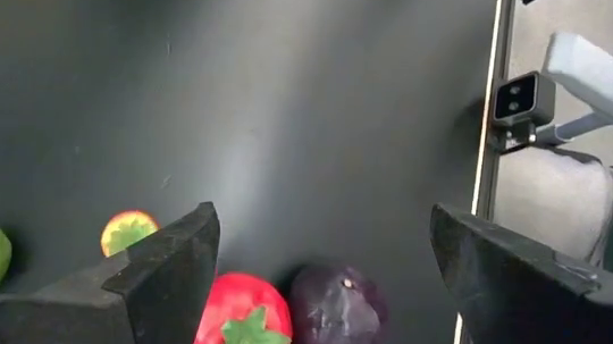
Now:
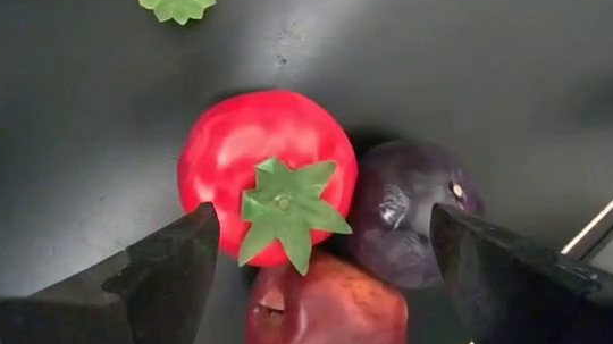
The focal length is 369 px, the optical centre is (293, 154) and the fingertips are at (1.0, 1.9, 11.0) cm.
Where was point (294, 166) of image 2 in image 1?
[242, 318]
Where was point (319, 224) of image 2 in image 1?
out of view
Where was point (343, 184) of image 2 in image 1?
[278, 314]
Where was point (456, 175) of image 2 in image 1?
[347, 273]
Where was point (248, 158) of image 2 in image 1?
[214, 327]
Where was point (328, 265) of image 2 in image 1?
out of view
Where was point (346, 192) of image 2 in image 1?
[284, 316]
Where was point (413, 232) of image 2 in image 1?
[333, 321]
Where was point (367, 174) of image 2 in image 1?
[293, 299]
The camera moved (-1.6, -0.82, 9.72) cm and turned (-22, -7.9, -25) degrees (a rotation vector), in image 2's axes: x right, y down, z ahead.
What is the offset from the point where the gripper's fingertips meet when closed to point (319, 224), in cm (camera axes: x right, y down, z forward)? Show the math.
Same point in image 1: out of view, so can't triangulate
Depth ≈ 12.0 cm
Right of the camera = (x - centre x) · depth / focal length = (319 - 293) · 12.0 / 369 = 0.8 cm
Down from the camera = (y - centre y) · depth / focal length = (224 - 154) · 12.0 / 369 = 2.3 cm
Offset = (right, down, depth) - fingertips = (0.8, 2.3, 12.0) - (1.0, 1.9, 11.0) = (-0.2, 0.4, 1.0) cm
Between the fingers? maybe
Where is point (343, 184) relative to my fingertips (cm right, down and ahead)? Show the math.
Same point in image 1: (278, 314)
Lens distortion: small
Without the rotation = (278, 314) rotated by (22, 7.9, 25) degrees = (296, 158)
Disparity in x = 296 - 343 = -47 px
Pixels from centre = 296 - 293 = 3 px
Depth = (focal length · move right - pixels from centre · move ahead) / disparity = (369 · (-1.6) - 3 · 9.72) / (-47) = (-590.4 - 29.16) / (-47) = -619.56 / (-47) = 13.2 cm
Right of the camera = (x - centre x) · depth / focal length = (343 - 293) · 13.2 / 369 = 1.8 cm
Down from the camera = (y - centre y) · depth / focal length = (184 - 154) · 13.2 / 369 = 1.1 cm
Offset = (right, down, depth) - fingertips = (1.8, 1.1, 13.2) - (1.0, 1.9, 11.0) = (0.8, -0.8, 2.2) cm
Between the fingers? no
